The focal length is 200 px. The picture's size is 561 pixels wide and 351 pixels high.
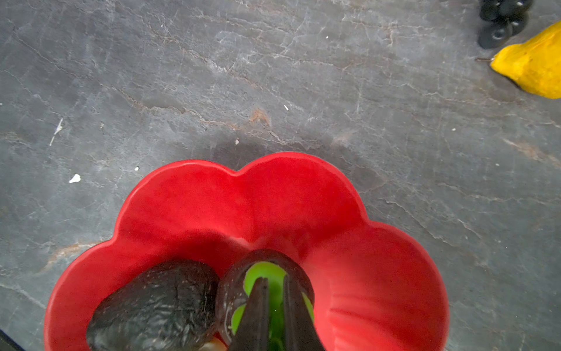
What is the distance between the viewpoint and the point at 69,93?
18.2 cm

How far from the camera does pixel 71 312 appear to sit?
0.13 m

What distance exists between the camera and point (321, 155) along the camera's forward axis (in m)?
0.18

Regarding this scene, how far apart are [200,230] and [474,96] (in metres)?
0.26

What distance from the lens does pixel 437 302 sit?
0.12 meters

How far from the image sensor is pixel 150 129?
0.18m

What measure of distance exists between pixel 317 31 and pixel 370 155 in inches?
4.66

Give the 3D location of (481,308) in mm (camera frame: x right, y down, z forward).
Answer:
(177, 107, 167)

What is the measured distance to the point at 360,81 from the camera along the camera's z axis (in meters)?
0.18

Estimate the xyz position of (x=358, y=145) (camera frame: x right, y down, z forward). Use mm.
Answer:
(76, -24, 176)

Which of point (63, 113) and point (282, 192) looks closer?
point (282, 192)

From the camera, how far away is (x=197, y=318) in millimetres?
122

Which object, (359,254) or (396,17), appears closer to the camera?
(359,254)

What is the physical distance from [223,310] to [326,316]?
103 mm

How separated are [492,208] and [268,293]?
21.4 cm

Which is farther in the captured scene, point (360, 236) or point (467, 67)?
point (467, 67)

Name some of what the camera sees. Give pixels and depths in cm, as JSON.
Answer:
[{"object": "red scalloped fruit bowl", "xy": [297, 197], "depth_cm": 14.0}, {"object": "dark mangosteen", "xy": [234, 292], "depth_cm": 10.2}]

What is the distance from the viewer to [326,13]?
0.18 m
